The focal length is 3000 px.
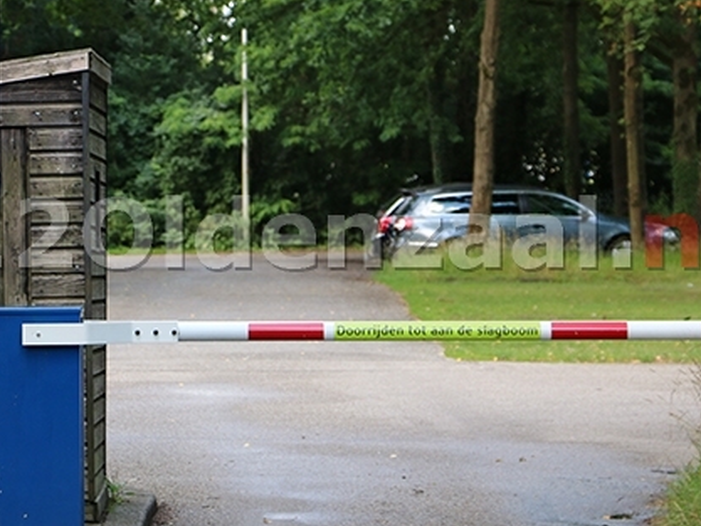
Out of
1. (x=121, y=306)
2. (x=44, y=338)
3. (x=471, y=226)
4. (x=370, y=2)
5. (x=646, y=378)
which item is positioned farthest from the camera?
(x=370, y=2)

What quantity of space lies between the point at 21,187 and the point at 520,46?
5992 centimetres

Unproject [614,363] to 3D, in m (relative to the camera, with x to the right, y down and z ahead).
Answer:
(2.68, 1.02, 30.54)

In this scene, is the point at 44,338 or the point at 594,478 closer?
the point at 44,338

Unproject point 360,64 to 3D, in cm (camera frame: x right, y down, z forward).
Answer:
(24, -472, 7139)

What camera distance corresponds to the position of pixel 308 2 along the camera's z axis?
220ft

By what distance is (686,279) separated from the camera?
2040 inches

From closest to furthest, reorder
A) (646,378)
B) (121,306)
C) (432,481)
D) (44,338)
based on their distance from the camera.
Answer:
(44,338), (432,481), (646,378), (121,306)

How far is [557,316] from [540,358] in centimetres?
870

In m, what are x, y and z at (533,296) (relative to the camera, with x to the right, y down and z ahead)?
(2.79, 0.51, 45.78)

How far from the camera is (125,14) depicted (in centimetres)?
7698

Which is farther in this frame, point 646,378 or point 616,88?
point 616,88

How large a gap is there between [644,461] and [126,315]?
21467mm

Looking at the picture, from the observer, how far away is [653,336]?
513 inches

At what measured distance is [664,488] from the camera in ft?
59.7

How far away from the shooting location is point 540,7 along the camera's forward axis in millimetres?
70289

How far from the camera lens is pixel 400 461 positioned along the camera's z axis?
1967 cm

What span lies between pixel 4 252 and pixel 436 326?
2546mm

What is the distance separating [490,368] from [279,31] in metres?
39.5

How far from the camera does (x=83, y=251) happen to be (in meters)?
14.2

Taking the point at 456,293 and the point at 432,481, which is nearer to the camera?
the point at 432,481

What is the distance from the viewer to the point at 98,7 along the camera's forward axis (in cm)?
6347

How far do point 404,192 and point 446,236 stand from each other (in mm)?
3622
